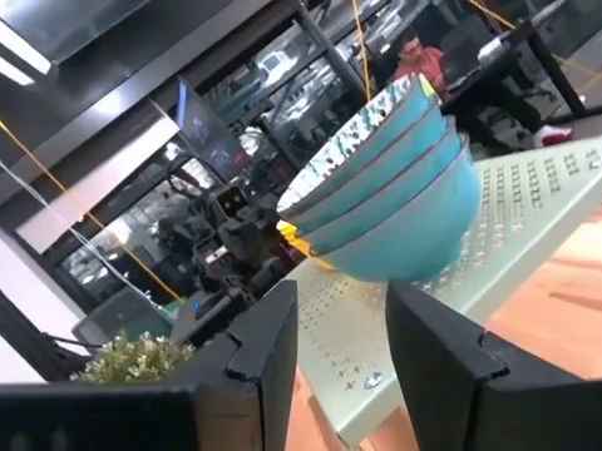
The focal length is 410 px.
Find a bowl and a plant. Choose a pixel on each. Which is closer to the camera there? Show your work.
Bowl: at (404, 251), depth: about 21.7 cm
Plant: at (139, 361), depth: about 59.5 cm
Comparison: 21.7 < 59.5
Answer: bowl
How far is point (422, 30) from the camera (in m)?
3.89
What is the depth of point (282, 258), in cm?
75.3
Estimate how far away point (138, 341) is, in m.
0.64
